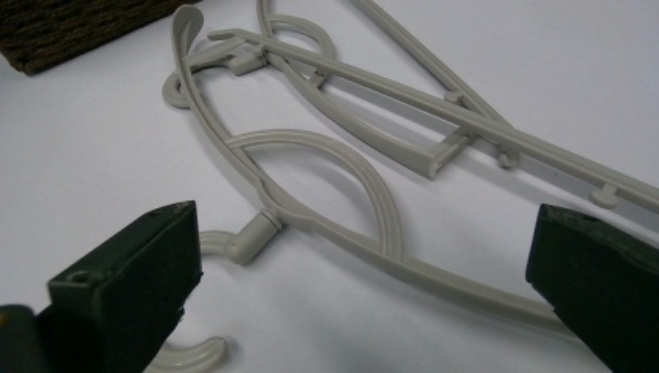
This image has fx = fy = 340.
Is the surface at [59, 244] nearer the camera than the surface at [254, 47] is? Answer: Yes.
The surface at [384, 345] is how far from the camera (centimeters)? Answer: Roughly 13.4 cm.
What distance separates the surface at [260, 322] from the camera (centimeters)? Answer: Roughly 14.5 cm.
How far apart, point to point, are the surface at [59, 244] and the surface at [554, 86] (centimeters)? Answer: Roughly 31.1 cm.
Say which is nearer to the lens: the surface at [431, 76] or the surface at [366, 128]. Answer: The surface at [366, 128].
What's the z-distance of the surface at [554, 86] from the camera (centimeters)? Answer: Roughly 21.9 cm.
